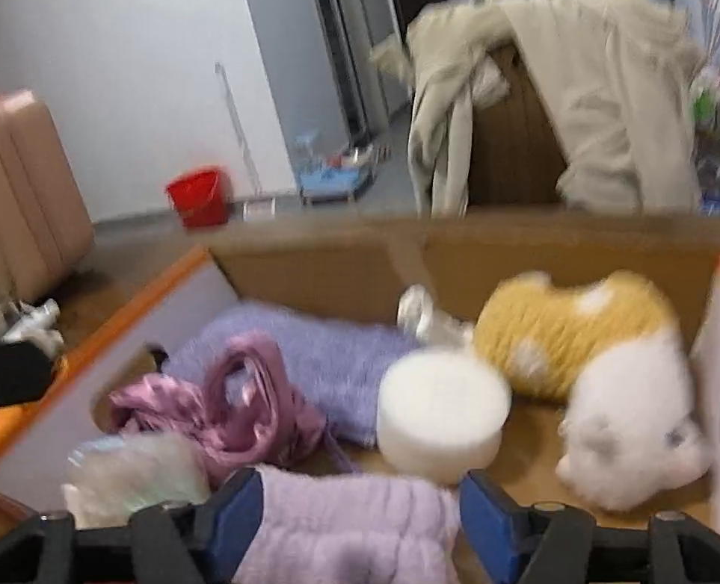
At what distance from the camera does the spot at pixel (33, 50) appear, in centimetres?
roughly 283.3 cm
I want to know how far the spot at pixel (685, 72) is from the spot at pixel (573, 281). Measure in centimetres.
roughly 71.8 cm
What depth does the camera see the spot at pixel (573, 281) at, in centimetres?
roughly 28.7 cm
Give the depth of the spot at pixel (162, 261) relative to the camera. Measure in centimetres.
roughly 58.0 cm
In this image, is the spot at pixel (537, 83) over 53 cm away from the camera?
yes
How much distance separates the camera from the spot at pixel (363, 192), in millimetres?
roughly 2892 mm
